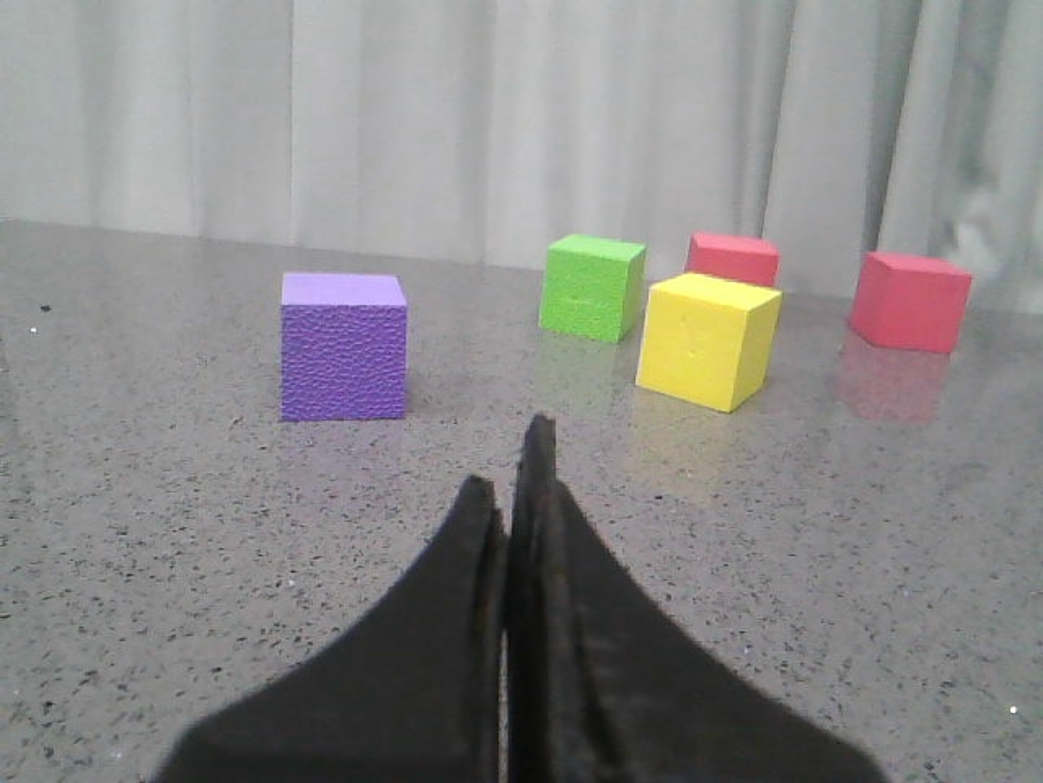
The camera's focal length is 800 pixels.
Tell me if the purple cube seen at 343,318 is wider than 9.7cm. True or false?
False.
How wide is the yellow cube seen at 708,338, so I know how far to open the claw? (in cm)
7.8
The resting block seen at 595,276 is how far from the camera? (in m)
0.558
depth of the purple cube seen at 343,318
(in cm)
38.5
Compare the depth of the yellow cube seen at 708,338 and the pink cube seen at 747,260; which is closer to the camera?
yellow cube
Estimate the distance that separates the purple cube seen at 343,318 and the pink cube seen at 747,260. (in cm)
34.9
